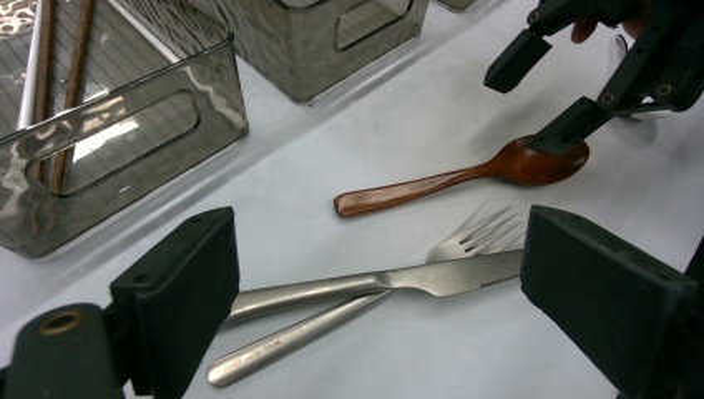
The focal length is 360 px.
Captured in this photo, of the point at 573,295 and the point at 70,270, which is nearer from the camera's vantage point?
the point at 573,295

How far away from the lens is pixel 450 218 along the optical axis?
232mm

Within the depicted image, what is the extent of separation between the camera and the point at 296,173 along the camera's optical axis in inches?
9.50

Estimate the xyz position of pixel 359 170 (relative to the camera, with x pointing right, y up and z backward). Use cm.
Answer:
(0.6, 2.0, -24.7)

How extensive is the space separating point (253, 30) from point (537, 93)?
9.20 inches

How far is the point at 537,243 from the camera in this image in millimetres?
92

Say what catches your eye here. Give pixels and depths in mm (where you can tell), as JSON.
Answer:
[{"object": "knife", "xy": [391, 280], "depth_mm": 196}, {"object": "bin", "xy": [125, 125]}, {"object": "spoon", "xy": [464, 177], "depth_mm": 242}]

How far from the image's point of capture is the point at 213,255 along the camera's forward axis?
0.08m

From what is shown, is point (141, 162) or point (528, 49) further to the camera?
point (528, 49)

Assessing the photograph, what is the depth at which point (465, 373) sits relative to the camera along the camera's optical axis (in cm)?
18.5

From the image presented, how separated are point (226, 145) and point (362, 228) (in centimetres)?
10.9

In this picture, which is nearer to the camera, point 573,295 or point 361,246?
point 573,295

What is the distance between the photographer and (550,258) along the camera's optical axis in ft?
0.29

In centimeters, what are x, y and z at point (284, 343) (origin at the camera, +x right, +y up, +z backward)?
(-3.4, -7.4, -18.4)

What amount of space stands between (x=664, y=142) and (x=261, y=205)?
1.036 ft

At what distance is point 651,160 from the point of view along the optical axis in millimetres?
272

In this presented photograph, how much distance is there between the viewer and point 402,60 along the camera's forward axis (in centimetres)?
31.0

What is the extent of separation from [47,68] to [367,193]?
25.7 centimetres
